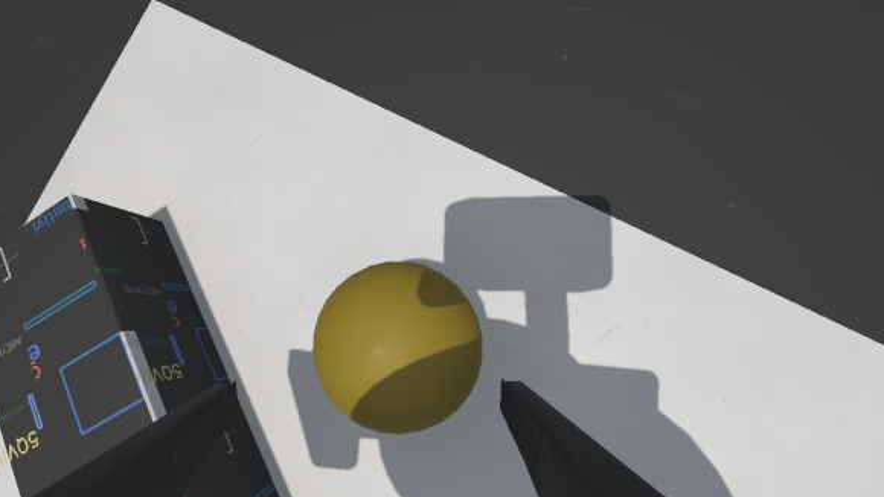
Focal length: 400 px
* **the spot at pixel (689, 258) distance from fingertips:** 13 centimeters
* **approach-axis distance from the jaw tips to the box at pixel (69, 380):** 1 centimeter
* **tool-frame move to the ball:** right: 1 centimeter; up: 2 centimeters; back: 2 centimeters
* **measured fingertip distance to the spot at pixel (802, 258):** 16 centimeters
